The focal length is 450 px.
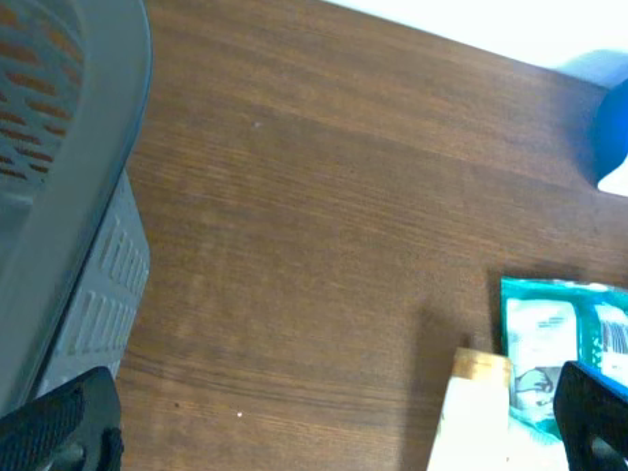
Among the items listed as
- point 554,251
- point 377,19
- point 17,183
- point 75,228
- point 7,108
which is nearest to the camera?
point 75,228

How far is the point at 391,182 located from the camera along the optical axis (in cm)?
44.9

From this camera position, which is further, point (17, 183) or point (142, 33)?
point (17, 183)

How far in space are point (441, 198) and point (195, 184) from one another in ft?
0.800

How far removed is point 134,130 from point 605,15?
48.7 centimetres

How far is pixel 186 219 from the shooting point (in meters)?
0.409

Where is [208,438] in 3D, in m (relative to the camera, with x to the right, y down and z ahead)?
(-0.086, 0.166, 0.366)

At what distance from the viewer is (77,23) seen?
136 mm

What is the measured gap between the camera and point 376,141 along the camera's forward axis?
457mm

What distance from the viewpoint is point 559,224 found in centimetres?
46.5

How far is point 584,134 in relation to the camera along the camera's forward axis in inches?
19.63

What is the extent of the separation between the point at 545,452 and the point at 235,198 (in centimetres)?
37.4

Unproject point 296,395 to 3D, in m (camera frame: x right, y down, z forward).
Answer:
(-0.014, 0.138, 0.384)

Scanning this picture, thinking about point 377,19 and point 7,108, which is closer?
point 7,108

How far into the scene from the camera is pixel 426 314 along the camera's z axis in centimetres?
41.9

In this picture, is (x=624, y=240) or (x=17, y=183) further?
(x=624, y=240)

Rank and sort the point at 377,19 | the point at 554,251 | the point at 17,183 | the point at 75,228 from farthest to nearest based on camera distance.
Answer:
the point at 377,19
the point at 554,251
the point at 17,183
the point at 75,228

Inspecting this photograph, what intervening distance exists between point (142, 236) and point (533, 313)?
35.1cm

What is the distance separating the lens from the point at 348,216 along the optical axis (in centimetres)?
43.2

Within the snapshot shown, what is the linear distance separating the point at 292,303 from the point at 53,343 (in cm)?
28.9

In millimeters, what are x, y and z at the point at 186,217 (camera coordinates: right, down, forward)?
(-115, -16, 410)

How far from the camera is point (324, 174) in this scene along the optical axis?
440 millimetres

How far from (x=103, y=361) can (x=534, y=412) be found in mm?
359
